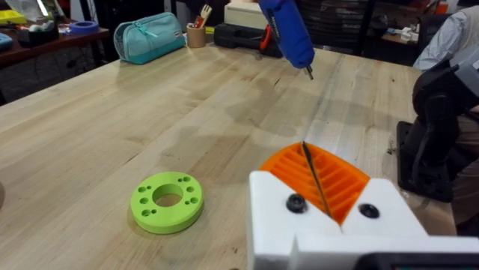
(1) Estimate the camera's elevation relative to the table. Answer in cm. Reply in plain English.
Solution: The lens's height over the table is 28.2cm.
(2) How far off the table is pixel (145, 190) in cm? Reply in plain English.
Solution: Measured up from the table, pixel (145, 190) is at 1.7cm.
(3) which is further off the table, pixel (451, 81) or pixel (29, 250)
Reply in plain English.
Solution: The one that's higher is pixel (451, 81).
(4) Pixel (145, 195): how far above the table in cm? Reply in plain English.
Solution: Relative to the table, the height of pixel (145, 195) is 2.0cm.
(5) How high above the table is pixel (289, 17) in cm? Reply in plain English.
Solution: Relative to the table, the height of pixel (289, 17) is 19.9cm.
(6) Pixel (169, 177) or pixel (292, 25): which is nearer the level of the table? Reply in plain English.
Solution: Of pixel (169, 177) and pixel (292, 25), pixel (169, 177) is lower.
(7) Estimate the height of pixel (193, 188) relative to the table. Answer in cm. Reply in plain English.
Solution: Measured up from the table, pixel (193, 188) is at 1.9cm.
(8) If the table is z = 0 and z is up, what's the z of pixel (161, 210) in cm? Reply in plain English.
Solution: Relative to the table, the height of pixel (161, 210) is 1.8cm.
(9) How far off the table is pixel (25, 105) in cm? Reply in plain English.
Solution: Measured up from the table, pixel (25, 105) is at 0.0cm.
